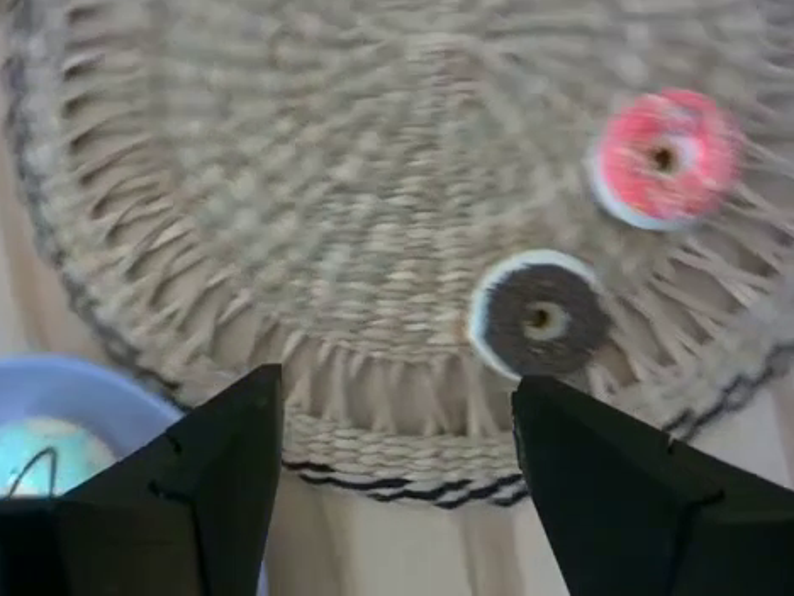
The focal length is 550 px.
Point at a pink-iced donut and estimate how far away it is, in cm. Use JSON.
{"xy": [664, 157], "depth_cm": 19.2}
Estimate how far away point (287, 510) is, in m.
0.239
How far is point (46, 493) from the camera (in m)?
0.217
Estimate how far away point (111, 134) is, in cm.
24.3
